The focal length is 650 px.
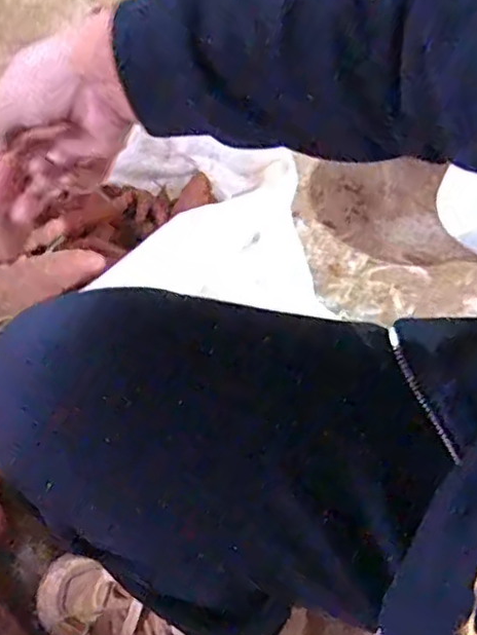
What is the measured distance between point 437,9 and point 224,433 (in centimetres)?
19.7

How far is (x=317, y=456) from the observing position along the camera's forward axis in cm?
33.1

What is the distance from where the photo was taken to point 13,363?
1.007 feet

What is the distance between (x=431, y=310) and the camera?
85.7 centimetres

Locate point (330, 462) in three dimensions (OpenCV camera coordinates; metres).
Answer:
(0.046, 0.075, 0.332)

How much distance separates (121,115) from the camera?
40.8cm

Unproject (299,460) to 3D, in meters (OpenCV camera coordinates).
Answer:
(0.031, 0.074, 0.331)

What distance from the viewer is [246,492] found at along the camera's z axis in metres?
0.33

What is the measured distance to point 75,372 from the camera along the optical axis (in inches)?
12.45

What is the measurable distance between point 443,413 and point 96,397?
17.2 cm

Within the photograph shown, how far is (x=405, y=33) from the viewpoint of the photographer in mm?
299

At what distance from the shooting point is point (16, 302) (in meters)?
0.69

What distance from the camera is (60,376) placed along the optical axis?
0.31m

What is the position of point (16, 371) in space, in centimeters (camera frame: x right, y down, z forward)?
(-10.8, 2.7, 30.8)
